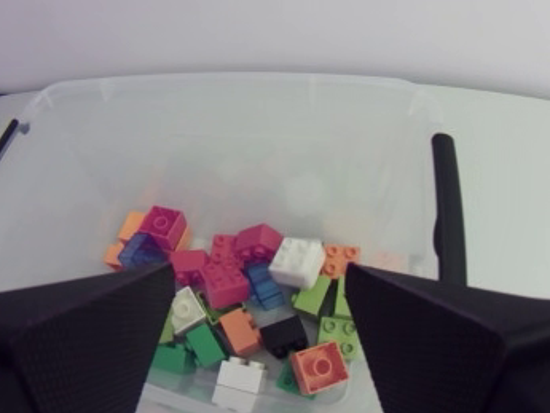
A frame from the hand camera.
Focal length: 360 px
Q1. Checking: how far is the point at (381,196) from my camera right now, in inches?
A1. Looking through the camera, the point at (381,196) is about 9.4 inches away.

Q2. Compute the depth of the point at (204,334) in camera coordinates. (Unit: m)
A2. From the viewpoint of this photo, the point at (204,334) is 0.264 meters away.

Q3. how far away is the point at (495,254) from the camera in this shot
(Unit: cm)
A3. The z-distance from the camera to the point at (495,254) is 29.9 centimeters.

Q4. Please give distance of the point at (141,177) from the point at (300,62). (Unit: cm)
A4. The 3D distance between the point at (141,177) and the point at (300,62) comes to 27.5 centimeters.

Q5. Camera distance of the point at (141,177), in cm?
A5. Measured from the camera, the point at (141,177) is 28.7 centimeters away.

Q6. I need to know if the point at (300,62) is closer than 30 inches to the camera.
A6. yes

